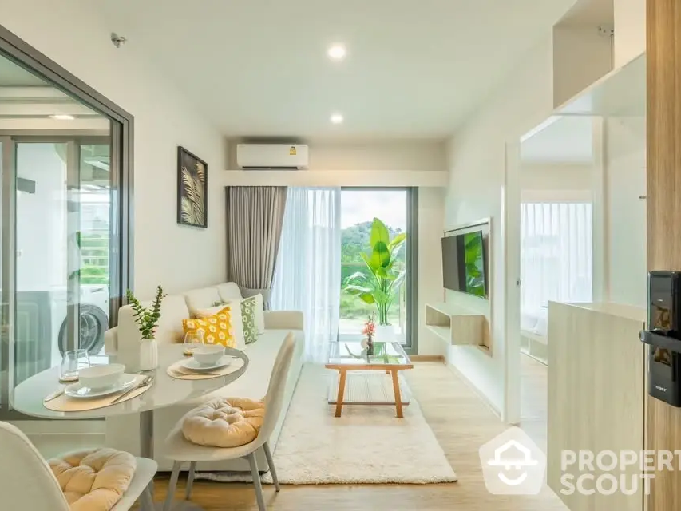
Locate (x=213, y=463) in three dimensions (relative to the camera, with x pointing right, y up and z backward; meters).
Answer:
(-0.72, -1.18, -2.12)

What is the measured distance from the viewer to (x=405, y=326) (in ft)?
15.4

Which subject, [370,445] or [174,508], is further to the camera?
[370,445]

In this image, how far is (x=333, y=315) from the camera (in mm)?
4422

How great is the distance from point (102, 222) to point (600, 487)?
9.08 feet

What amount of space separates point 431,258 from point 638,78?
3470 millimetres

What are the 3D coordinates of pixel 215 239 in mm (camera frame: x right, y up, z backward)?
(-1378, 181, -4135)

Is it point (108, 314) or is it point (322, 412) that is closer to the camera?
point (108, 314)

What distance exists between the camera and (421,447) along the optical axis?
2413 millimetres

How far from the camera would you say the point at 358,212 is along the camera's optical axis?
15.5ft

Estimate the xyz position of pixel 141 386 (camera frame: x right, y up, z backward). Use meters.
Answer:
(-0.75, -0.49, -1.41)

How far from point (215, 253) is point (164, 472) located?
236 centimetres

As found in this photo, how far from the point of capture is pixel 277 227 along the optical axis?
440cm

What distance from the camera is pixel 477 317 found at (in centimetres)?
334

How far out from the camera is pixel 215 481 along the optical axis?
2097mm

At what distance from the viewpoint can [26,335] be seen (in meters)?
1.88

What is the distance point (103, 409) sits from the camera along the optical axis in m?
1.21

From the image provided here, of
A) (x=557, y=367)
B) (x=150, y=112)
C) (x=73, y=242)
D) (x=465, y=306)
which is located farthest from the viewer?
(x=465, y=306)

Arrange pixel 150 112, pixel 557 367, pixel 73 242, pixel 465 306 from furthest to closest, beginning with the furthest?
pixel 465 306
pixel 150 112
pixel 73 242
pixel 557 367

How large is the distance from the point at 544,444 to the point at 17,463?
280cm

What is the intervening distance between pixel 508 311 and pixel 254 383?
195 centimetres

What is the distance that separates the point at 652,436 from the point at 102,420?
8.40ft
